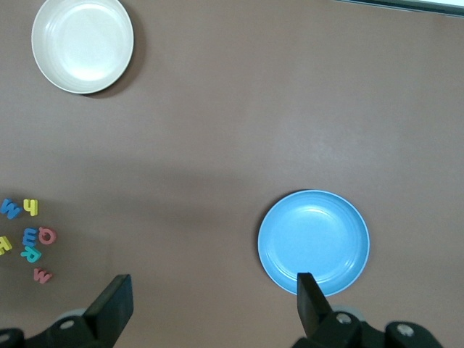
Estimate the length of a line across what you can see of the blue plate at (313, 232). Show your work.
Actual size ≈ 19.7 cm
Edges: (258, 239), (369, 245)
Size in the image = sqrt((369 - 258)^2 + (245 - 239)^2) = 111 px
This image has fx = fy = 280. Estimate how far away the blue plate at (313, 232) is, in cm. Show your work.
Distance from the camera = focal length * actual size / size in the image = 280 * 19.7 / 111 = 49.7 cm
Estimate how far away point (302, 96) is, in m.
0.516
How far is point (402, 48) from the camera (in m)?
0.498
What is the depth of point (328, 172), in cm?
51.9
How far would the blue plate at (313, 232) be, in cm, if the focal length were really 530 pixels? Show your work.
Distance from the camera = focal length * actual size / size in the image = 530 * 19.7 / 111 = 94.1 cm
